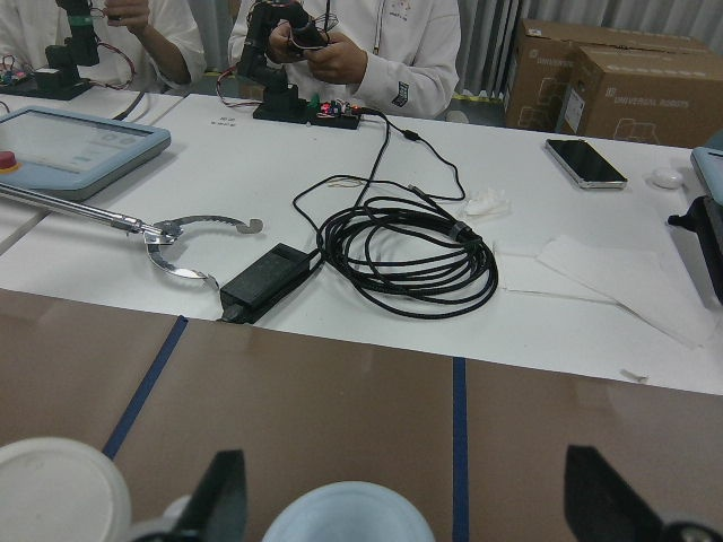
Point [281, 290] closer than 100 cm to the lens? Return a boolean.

True

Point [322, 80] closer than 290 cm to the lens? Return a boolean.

True

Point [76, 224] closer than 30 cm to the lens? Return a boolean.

False

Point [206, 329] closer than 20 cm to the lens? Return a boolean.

False

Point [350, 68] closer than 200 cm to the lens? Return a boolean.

True

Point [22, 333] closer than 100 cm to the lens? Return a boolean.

True

